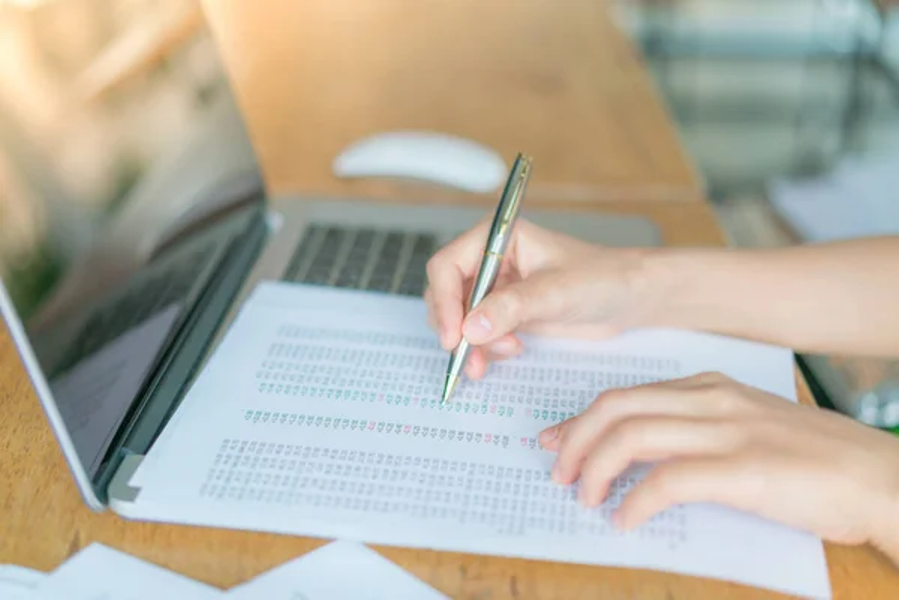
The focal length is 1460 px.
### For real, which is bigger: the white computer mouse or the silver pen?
the silver pen

